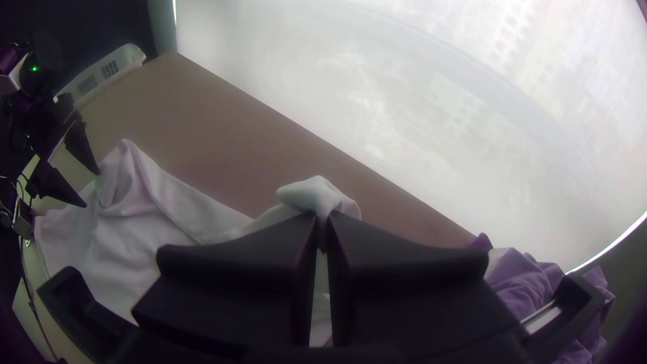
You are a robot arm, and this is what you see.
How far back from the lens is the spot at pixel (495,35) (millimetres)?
Its depth is about 320 mm.
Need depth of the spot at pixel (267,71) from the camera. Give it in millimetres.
Approximately 699 mm.
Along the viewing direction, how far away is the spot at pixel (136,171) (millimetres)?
Looks like 300 mm.
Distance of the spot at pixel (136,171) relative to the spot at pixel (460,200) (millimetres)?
approx 722 mm
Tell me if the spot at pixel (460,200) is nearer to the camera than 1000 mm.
yes
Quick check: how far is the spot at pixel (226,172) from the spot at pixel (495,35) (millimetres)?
Roughly 569 mm.
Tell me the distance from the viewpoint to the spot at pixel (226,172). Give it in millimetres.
Somewhere near 355 mm.
